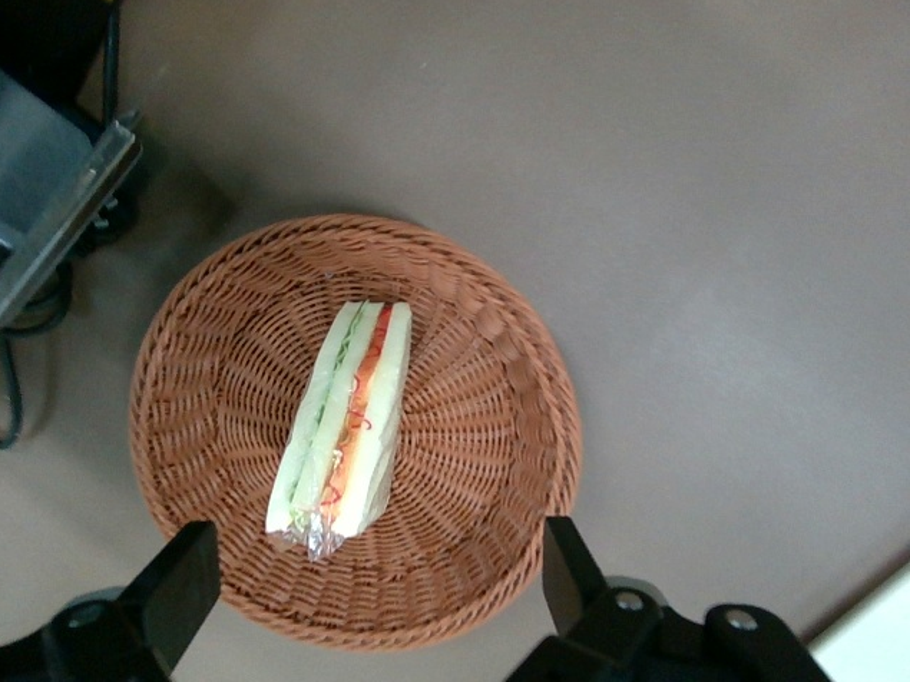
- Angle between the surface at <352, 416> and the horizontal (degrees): 44
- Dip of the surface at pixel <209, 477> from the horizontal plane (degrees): 59
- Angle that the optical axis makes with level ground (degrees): 78
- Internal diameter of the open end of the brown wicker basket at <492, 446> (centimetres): 27.2
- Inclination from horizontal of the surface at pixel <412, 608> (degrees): 60
